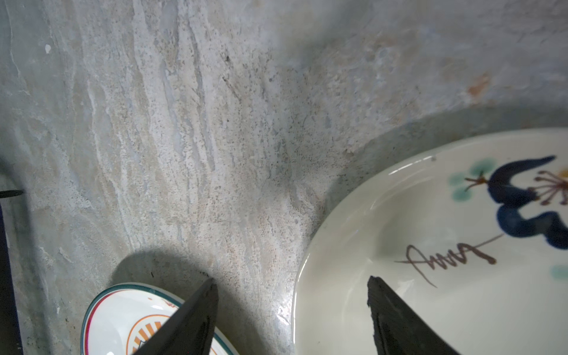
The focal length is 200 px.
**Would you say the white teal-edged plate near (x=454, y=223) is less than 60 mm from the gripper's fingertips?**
no

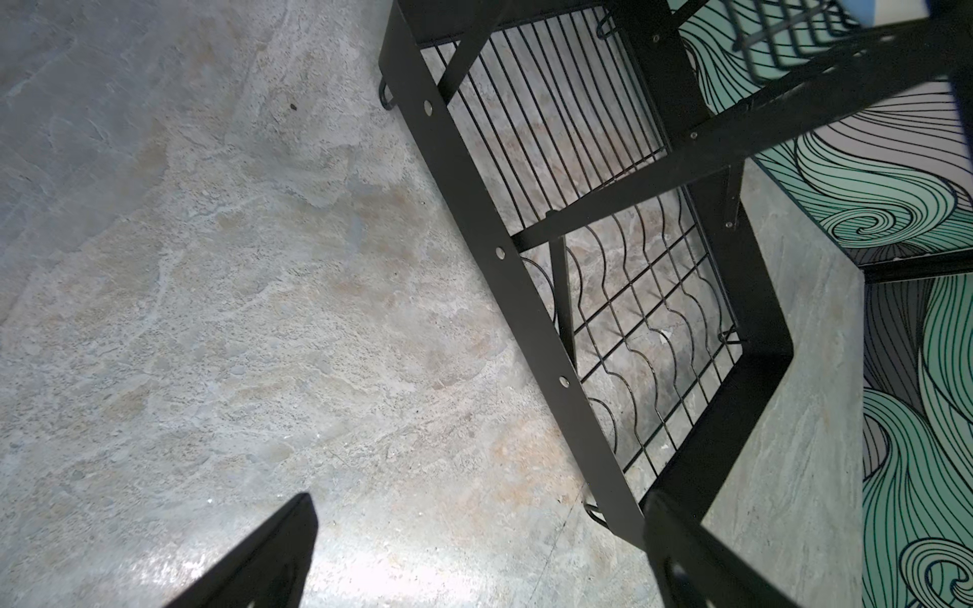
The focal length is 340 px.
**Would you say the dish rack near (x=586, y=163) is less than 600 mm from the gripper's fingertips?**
yes

